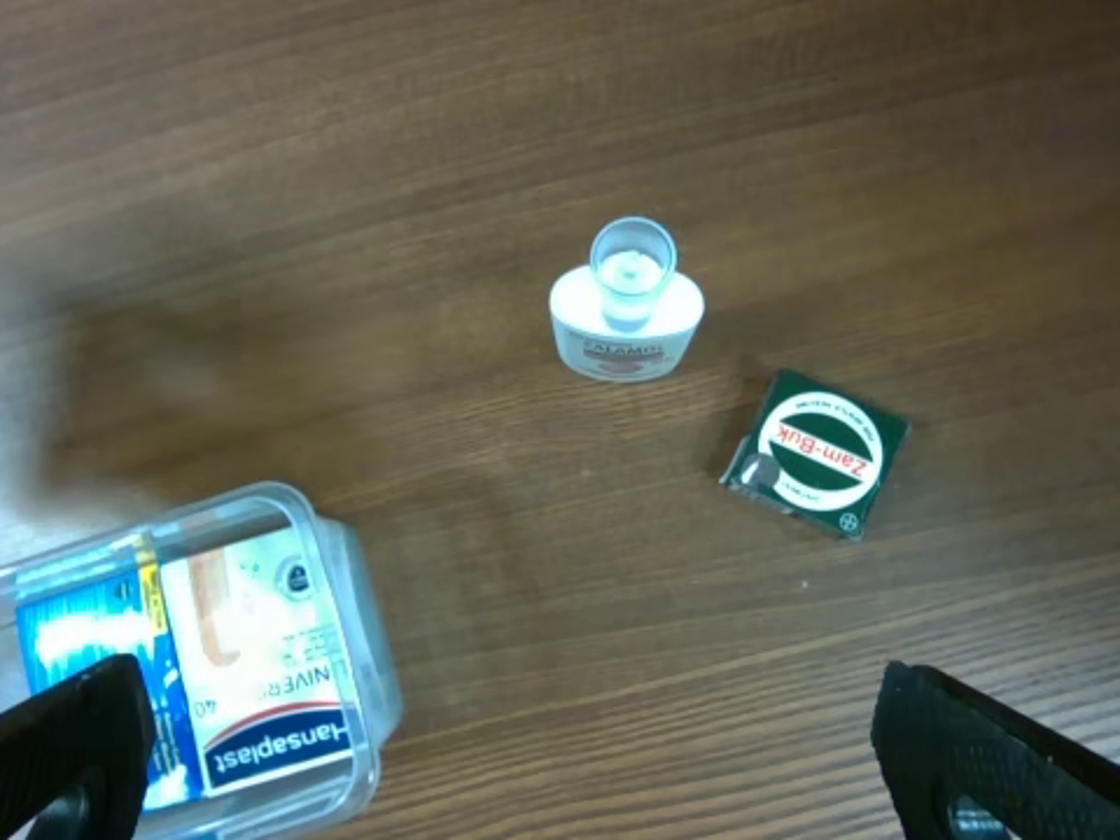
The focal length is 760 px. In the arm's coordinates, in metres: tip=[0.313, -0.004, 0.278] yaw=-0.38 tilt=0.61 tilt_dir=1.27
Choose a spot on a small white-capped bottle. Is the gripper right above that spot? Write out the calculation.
Small white-capped bottle: pixel (624, 302)
Where the gripper would land: (566, 590)
Gap right in the picture ~ 0.023 m
Gap up in the picture ~ 0.112 m
Picture right, in the arm's axes = (cos(yaw), sin(yaw)) = (cos(-0.38), sin(-0.38)) = (0.929, -0.371)
Picture up, in the arm's axes = (-sin(yaw), cos(yaw)) = (0.371, 0.929)
Move = gap right * picture right + gap up * picture up = 0.023 * (0.929, -0.371) + 0.112 * (0.371, 0.929) = (0.063, 0.096) m
Goal = tip + move = (0.313, -0.004) + (0.063, 0.096) = (0.376, 0.092) m
Distance to move = sqrt(0.063**2 + 0.096**2) = 0.115 m
Lined up (within 0.02 m)? 0.115 >= 0.02, so no
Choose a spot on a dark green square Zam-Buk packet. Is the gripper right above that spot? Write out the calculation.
Dark green square Zam-Buk packet: pixel (810, 465)
Where the gripper would land: (566, 590)
Gap right in the picture ~ 0.116 m
Gap up in the picture ~ 0.060 m
Picture right, in the arm's axes = (cos(yaw), sin(yaw)) = (cos(-0.38), sin(-0.38)) = (0.929, -0.371)
Picture up, in the arm's axes = (-sin(yaw), cos(yaw)) = (0.371, 0.929)
Move = gap right * picture right + gap up * picture up = 0.116 * (0.929, -0.371) + 0.060 * (0.371, 0.929) = (0.130, 0.013) m
Goal = tip + move = (0.313, -0.004) + (0.130, 0.013) = (0.443, 0.009) m
Distance to move = sqrt(0.130**2 + 0.013**2) = 0.131 m
Lined up (within 0.02 m)? 0.131 >= 0.02, so no
